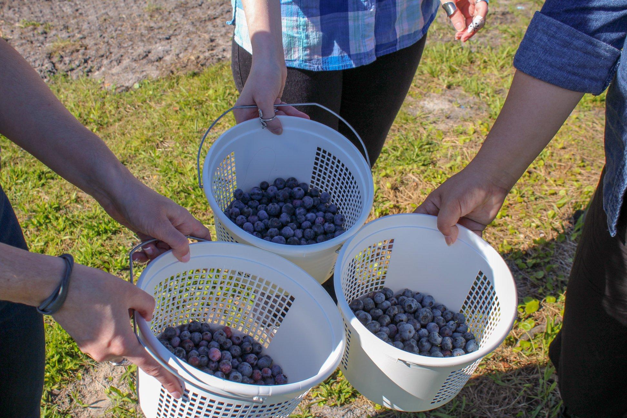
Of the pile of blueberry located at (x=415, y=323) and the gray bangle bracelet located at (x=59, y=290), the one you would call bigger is the pile of blueberry.
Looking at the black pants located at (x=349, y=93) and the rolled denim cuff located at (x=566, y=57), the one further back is the black pants.
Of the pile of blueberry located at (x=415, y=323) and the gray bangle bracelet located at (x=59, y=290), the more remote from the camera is the pile of blueberry.
